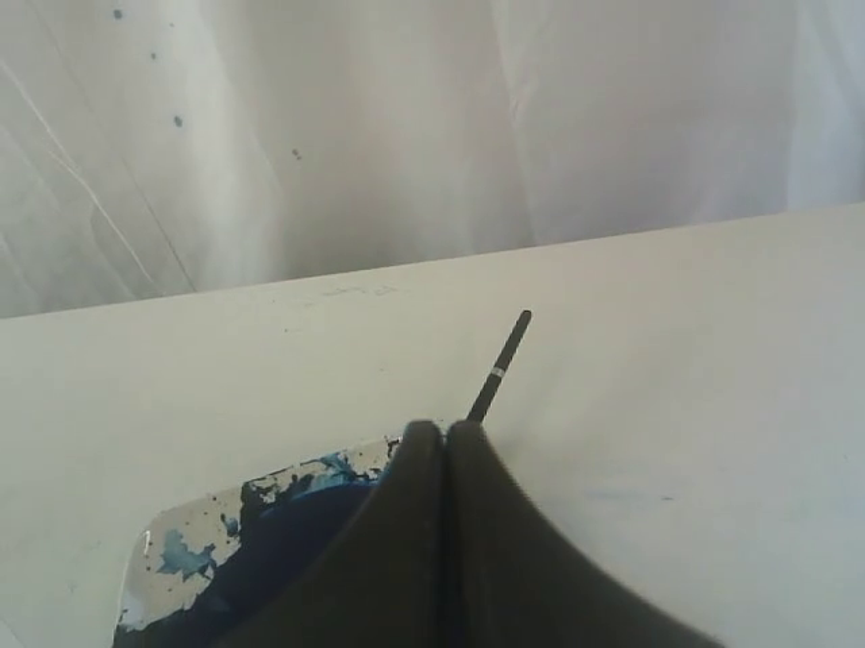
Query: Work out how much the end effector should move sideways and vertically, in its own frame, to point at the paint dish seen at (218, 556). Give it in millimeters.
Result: left by 136; down by 237
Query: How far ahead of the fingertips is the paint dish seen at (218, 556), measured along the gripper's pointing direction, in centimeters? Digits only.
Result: 24.9
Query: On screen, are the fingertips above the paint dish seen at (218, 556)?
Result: yes
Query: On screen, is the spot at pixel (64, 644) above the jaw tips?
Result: no
